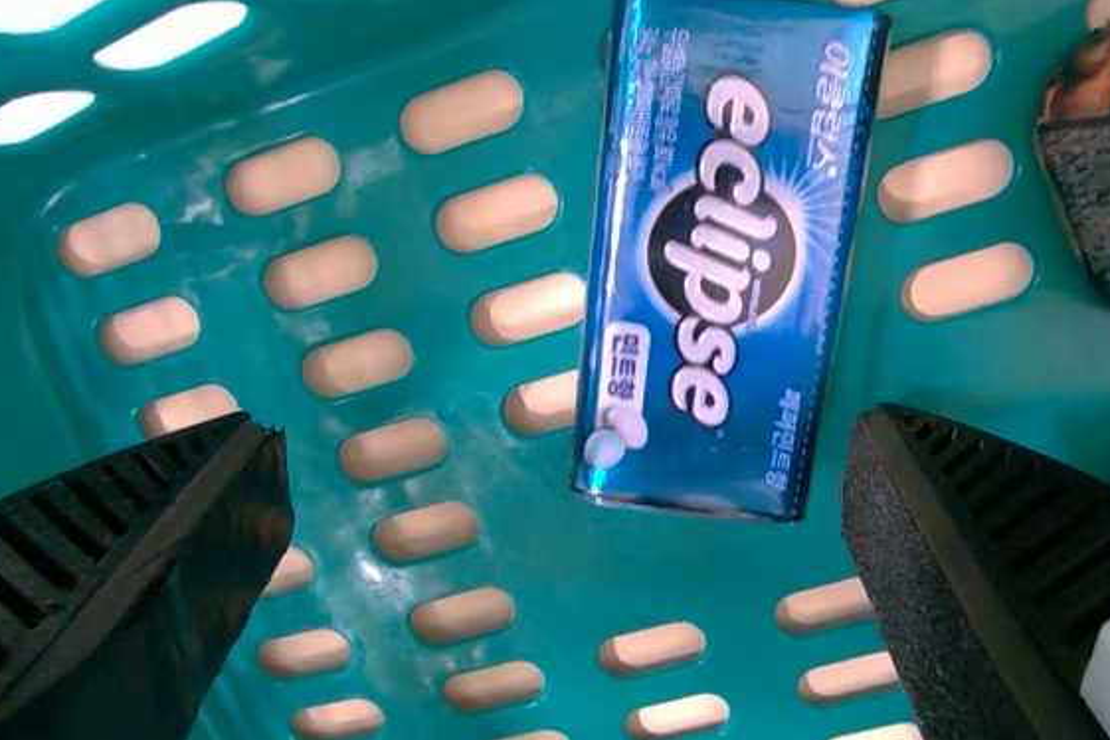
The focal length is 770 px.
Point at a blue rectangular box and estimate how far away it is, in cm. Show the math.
Pixel: (740, 109)
Endpoints: (595, 240), (845, 266)
Span in pixels = √((845 − 595)² + (266 − 240)²) = 251 px
Real span ≈ 3.7 cm
Distance = focal length × real span / span in pixels = 770 × 3.7 / 251 = 11.4 cm
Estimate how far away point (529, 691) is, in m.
0.164
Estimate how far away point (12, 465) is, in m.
0.144
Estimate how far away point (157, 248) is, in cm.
14.4
